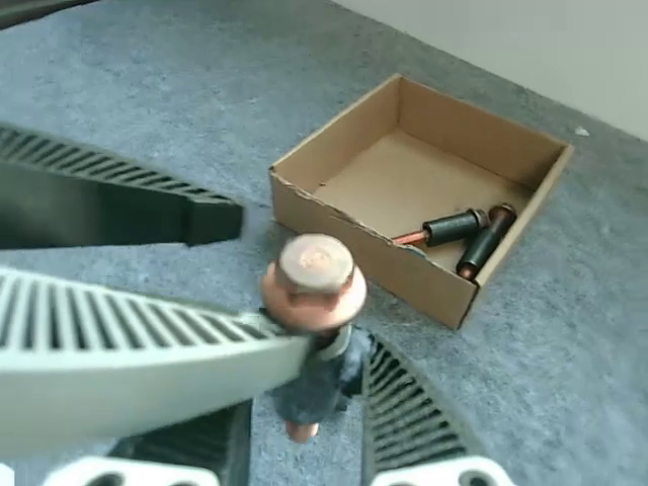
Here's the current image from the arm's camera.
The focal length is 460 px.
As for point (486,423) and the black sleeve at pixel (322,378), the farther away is point (486,423).
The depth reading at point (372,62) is 51.9 cm.
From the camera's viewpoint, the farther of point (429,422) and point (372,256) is point (372,256).
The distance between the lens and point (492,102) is 45.9 cm.
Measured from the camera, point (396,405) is 9.3 cm away.
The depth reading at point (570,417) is 24.5 cm.
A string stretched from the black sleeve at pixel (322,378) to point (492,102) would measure 42.3 cm.
